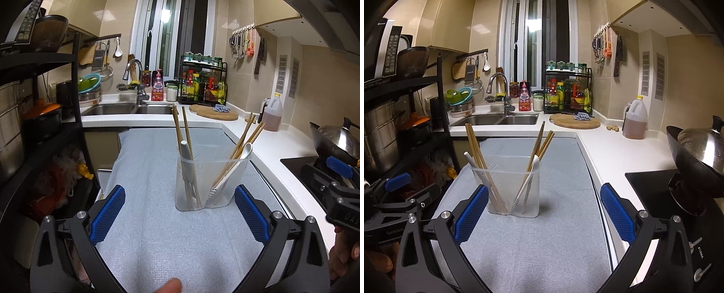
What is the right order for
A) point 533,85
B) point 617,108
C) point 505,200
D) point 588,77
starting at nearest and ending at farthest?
point 505,200, point 617,108, point 588,77, point 533,85

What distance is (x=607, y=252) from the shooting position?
21.6 cm

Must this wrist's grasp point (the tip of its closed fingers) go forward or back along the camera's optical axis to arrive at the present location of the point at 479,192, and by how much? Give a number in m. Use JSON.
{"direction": "back", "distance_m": 0.032}

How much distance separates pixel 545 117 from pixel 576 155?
512 mm

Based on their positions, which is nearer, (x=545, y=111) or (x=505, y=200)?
(x=505, y=200)

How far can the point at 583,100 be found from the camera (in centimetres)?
106.3

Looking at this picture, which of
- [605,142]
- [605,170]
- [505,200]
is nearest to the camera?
[505,200]

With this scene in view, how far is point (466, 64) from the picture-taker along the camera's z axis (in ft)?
3.474

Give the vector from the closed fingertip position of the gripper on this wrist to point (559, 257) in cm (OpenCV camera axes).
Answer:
(3.3, 19.5, 9.2)

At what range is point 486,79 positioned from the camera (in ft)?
3.771

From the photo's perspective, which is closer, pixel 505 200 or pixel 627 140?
pixel 505 200

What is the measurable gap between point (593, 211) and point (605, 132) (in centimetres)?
54.6

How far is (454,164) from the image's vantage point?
846 mm

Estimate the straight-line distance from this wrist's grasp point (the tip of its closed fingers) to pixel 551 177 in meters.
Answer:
0.349

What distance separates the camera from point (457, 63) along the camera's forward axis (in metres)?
1.044

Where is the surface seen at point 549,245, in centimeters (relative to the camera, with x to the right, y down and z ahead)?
(1.1, 21.6, 25.0)

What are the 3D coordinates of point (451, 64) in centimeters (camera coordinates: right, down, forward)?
(-96.8, -86.8, 100.6)

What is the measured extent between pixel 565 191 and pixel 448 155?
854 millimetres

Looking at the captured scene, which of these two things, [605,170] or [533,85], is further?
[533,85]

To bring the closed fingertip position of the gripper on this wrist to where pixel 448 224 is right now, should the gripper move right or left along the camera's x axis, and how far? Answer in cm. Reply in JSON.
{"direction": "left", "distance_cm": 5.9}

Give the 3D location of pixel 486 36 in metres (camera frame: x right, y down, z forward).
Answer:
(-0.566, -1.096, 0.943)

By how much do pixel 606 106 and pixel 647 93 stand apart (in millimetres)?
306

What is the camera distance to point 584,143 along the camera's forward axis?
0.602 meters

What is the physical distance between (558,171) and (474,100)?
1202 millimetres

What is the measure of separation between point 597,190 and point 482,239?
34.6cm

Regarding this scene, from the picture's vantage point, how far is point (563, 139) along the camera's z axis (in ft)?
2.421

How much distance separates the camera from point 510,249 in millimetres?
236
